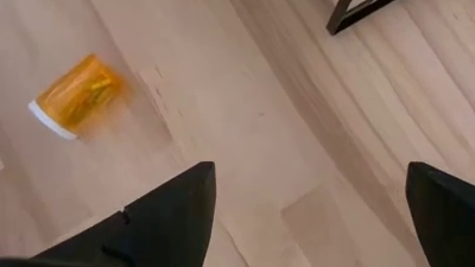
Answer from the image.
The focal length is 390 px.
Work out how long the small orange bottle is.
A: 3 inches B: 2 inches
A
From the camera, how far is the small orange bottle?
A: 7 inches B: 13 inches
B
For the small orange bottle, is its width over 3 inches?
A: No B: Yes
A
